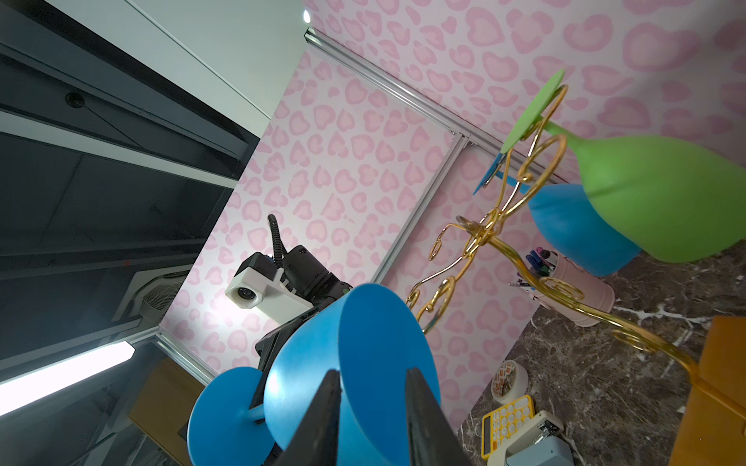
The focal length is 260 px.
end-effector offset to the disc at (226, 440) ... 0.11 m to the left, 0.13 m down, 0.05 m forward
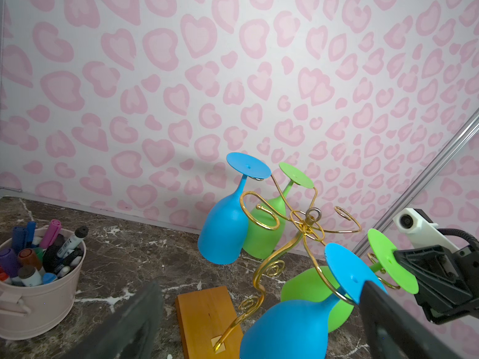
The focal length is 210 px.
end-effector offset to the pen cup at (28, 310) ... 0.30 m to the left, 0.18 m down, 0.10 m forward
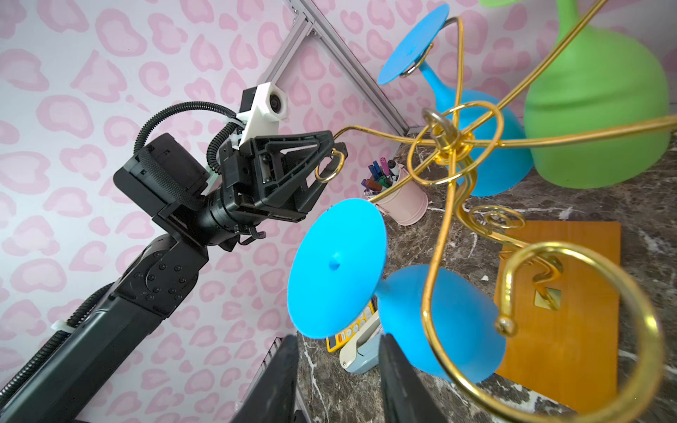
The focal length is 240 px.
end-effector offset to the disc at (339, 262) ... 0.00 m to the right, 0.00 m up, 0.05 m forward
